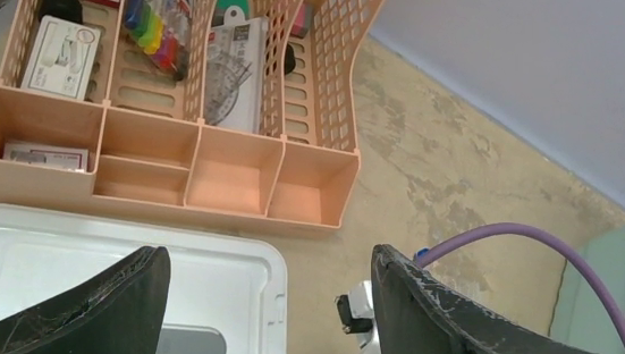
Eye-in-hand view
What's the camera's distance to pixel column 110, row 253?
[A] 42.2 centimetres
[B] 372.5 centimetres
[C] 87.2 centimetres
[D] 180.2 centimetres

[A] 42.2 centimetres

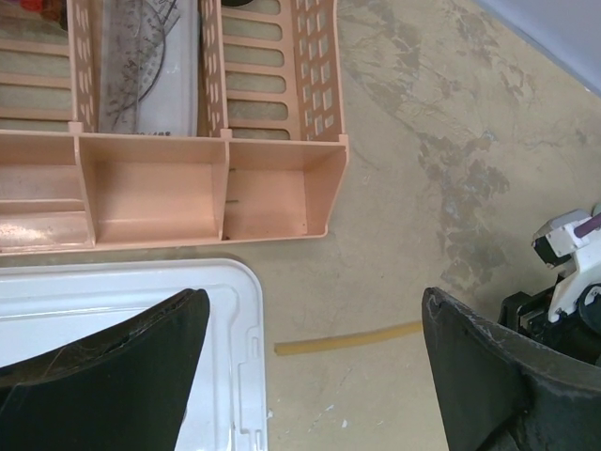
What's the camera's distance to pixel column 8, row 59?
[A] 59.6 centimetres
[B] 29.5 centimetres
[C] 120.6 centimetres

[B] 29.5 centimetres

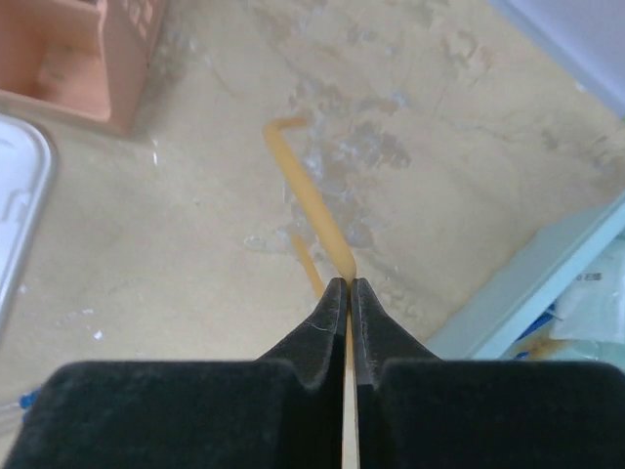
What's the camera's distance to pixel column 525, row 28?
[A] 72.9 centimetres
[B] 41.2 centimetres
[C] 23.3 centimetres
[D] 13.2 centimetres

[B] 41.2 centimetres

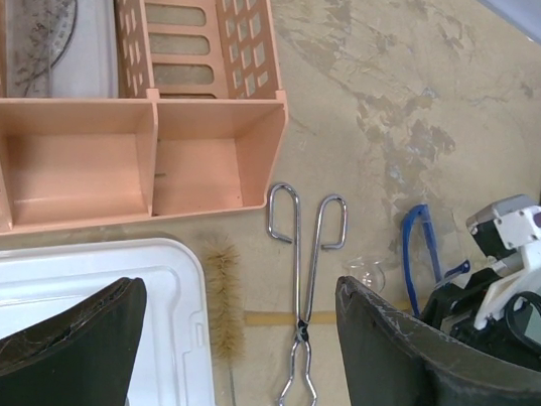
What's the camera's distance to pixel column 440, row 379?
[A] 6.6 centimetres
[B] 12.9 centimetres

[A] 6.6 centimetres

